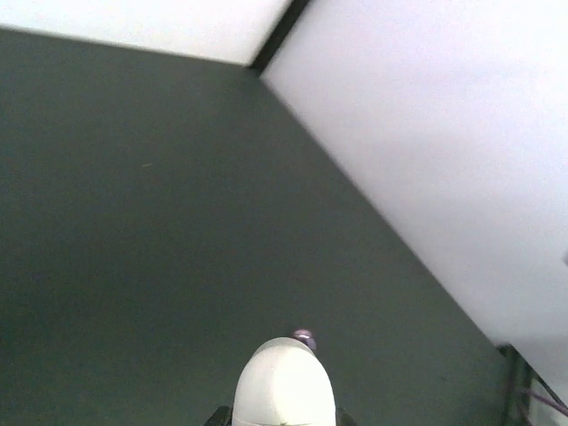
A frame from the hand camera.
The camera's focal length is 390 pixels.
Work out how far the spot at (27, 209) is from the spot at (259, 130).
A) 38.7 cm
B) 20.8 cm
C) 11.2 cm
Answer: A
Work out how far the spot at (407, 204) is from the spot at (177, 36).
A) 49.9 cm
B) 25.5 cm
Answer: A
Work out how far the spot at (222, 194) is from the spot at (291, 396).
A) 83.1 cm
B) 173.3 cm
C) 39.9 cm
Answer: C
Please report the distance between the lens and the spot at (407, 204).
A) 38.0 cm
B) 259.8 cm
C) 136.9 cm
D) 72.1 cm
Answer: D
